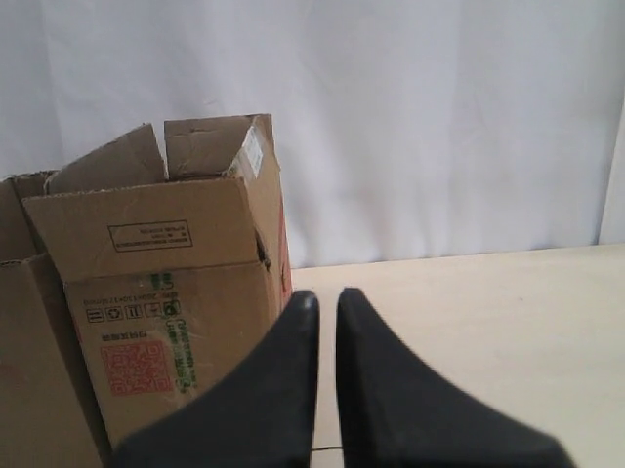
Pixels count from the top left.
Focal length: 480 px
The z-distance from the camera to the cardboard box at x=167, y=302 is 0.32 metres.
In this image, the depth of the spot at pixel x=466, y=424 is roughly 0.06 metres.
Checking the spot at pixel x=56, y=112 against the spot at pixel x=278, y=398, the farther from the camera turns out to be the spot at pixel x=56, y=112.
